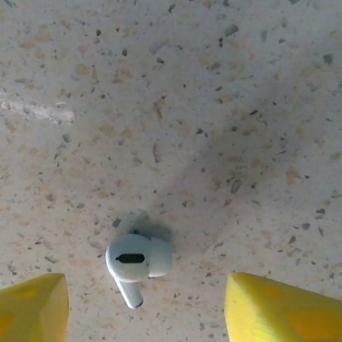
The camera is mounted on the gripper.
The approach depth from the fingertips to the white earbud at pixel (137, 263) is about 2.0cm.
